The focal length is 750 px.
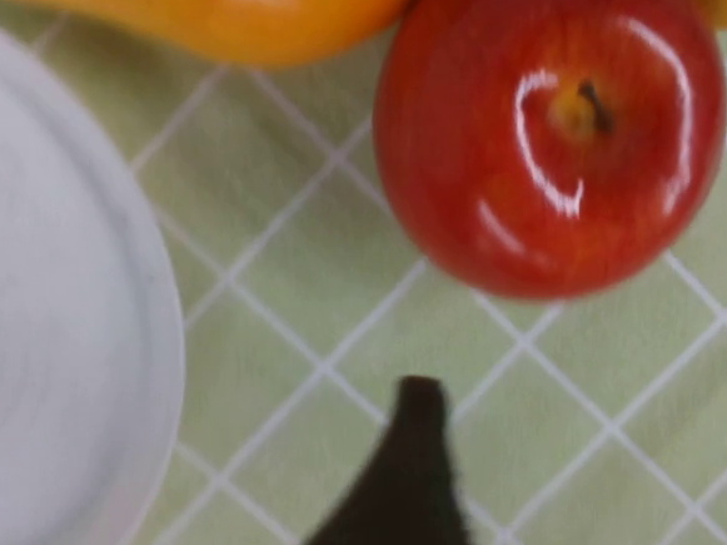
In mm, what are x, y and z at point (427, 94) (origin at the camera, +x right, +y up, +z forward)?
(15, 42, 181)

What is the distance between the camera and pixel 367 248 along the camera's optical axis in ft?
0.741

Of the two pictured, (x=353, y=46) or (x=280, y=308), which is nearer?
(x=353, y=46)

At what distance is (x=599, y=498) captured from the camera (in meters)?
0.241

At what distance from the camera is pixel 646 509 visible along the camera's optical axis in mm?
242

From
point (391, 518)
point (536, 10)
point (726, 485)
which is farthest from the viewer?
point (726, 485)

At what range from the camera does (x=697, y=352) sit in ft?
0.766

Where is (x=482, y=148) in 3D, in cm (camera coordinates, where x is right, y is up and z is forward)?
(2.8, 2.9, 17.6)

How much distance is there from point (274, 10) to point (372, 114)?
0.171ft

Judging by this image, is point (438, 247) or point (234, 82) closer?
point (438, 247)

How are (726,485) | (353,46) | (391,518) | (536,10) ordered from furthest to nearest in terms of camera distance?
(726,485)
(353,46)
(536,10)
(391,518)

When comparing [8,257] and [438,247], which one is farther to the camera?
[8,257]

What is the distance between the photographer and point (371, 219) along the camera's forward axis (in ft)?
0.736

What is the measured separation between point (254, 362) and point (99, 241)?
0.058m

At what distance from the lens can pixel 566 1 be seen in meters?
0.172

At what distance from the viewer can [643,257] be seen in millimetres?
187

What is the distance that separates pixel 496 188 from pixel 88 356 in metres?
0.134

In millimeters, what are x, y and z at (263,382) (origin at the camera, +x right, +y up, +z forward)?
(-31, -34, 233)

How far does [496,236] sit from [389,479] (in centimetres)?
10.9

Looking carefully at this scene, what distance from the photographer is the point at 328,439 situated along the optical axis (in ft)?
0.776

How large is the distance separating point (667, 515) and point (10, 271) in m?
0.216

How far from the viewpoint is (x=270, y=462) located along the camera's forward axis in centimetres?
23.8

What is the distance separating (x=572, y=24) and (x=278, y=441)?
147 mm
